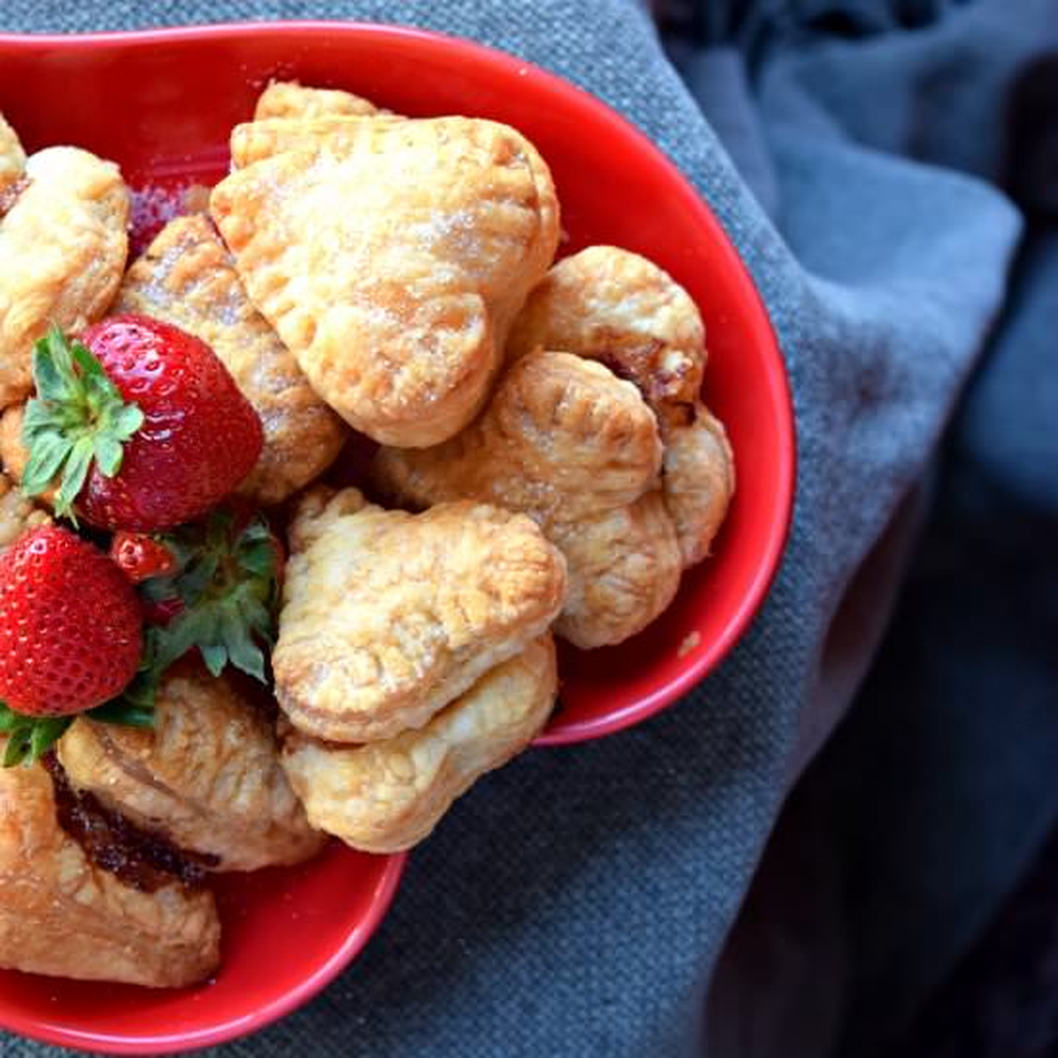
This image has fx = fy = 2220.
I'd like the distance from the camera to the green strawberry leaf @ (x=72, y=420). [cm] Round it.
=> 41cm
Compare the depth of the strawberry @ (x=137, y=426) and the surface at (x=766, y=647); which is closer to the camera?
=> The strawberry @ (x=137, y=426)
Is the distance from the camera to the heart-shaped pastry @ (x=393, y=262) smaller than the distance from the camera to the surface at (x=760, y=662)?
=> Yes
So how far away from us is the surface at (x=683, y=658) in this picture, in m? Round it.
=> 0.47m
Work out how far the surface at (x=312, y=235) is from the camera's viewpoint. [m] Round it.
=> 0.42m
